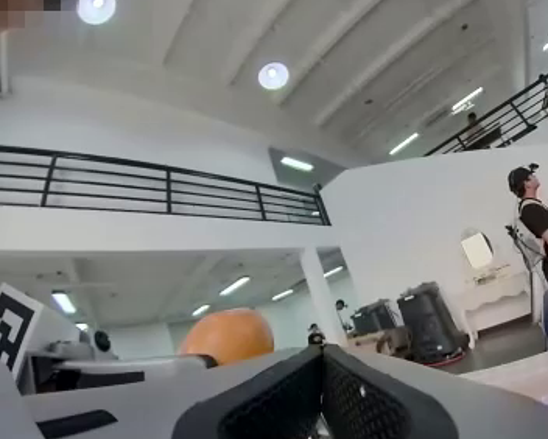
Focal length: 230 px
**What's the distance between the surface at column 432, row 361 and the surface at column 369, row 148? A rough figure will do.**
The distance is about 645 cm.

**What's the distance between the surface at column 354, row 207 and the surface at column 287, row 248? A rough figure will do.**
The distance is about 140 cm.

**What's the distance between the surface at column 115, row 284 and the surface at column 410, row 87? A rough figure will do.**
The distance is about 749 cm.

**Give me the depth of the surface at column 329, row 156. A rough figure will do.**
565 cm.

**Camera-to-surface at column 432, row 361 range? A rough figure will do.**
Close to 204 cm.

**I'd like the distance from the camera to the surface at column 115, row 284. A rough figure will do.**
Around 339 cm.

